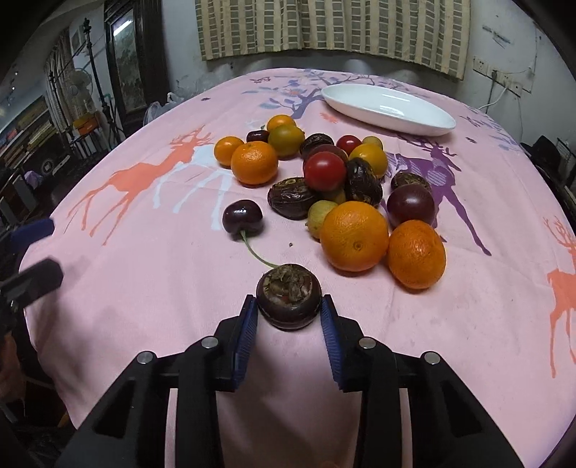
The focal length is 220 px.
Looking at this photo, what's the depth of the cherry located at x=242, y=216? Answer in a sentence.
The depth is 153 mm.
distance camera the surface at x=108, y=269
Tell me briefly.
149 mm, roughly.
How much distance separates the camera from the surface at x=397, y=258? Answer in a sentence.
It's about 121 mm away.
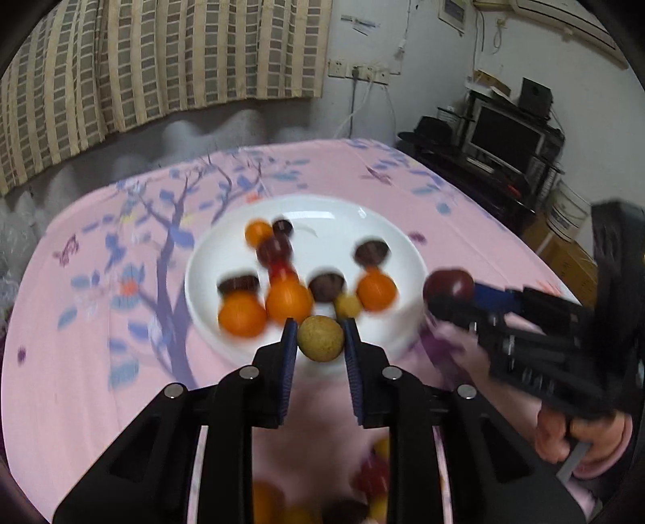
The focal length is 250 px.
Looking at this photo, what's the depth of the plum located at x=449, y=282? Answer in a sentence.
The depth is 156 mm.
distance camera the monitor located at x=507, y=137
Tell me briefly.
934 mm, roughly.
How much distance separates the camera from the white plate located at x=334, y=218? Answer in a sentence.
It's about 337 mm away.
